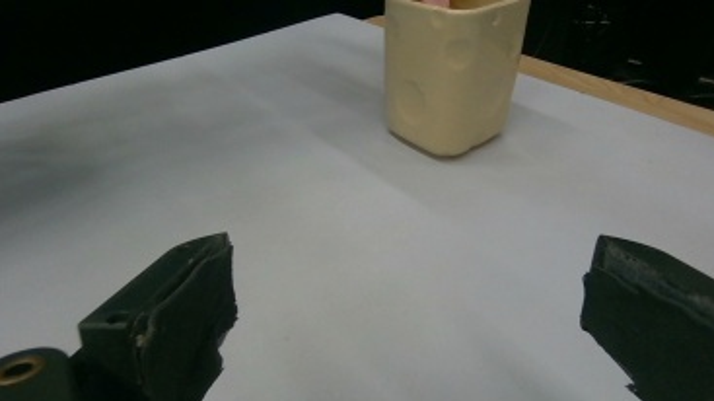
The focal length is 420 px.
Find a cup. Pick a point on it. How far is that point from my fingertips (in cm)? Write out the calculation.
Where the fingertips would meet: at (398, 257), depth ≈ 11.2 cm
Cup: at (452, 45), depth ≈ 26.8 cm
Ahead = object depth − fingertip depth = 26.8 − 11.2 = 15.6 cm
Right of the fingertips ≈ 4.7 cm
Down from the fingertips ≈ -12.6 cm
Straight-line distance = √(ahead² + right² + down²) = √(15.6² + 4.7² + (-12.6)²) = 20.6 cm
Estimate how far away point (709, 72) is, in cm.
151.6
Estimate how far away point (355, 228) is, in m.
0.277
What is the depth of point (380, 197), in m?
0.300
